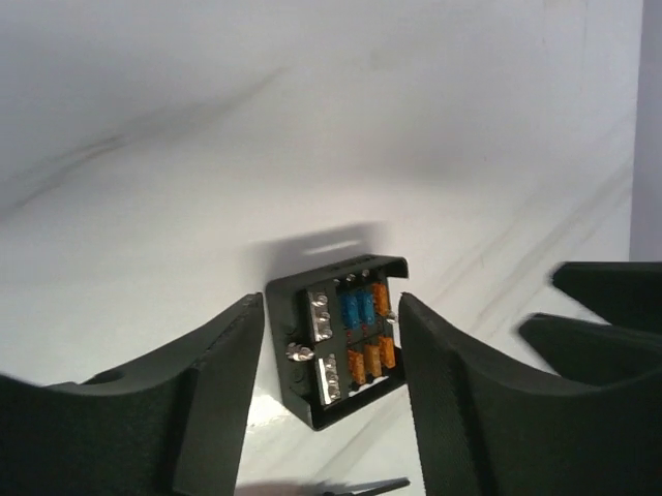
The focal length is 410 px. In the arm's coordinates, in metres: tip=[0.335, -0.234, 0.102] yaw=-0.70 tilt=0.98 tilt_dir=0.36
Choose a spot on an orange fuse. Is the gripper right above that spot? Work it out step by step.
Orange fuse: pixel (387, 348)
Where the gripper would land: (221, 273)
Gap right in the image ≈ 0.096 m
Gap up in the image ≈ -0.051 m
Image right, in the arm's axes = (cos(yaw), sin(yaw)) = (cos(-0.70), sin(-0.70)) = (0.765, -0.644)
Image up, in the arm's axes = (-sin(yaw), cos(yaw)) = (0.644, 0.765)
Move = gap right * image right + gap up * image up = 0.096 * (0.765, -0.644) + (-0.051) * (0.644, 0.765) = (0.041, -0.101) m
Goal = tip + move = (0.335, -0.234) + (0.041, -0.101) = (0.376, -0.335) m
Length of the move = sqrt(0.041^2 + (-0.101)^2) = 0.109 m
Lined up (within 0.02 m)? 0.109 >= 0.02, so no
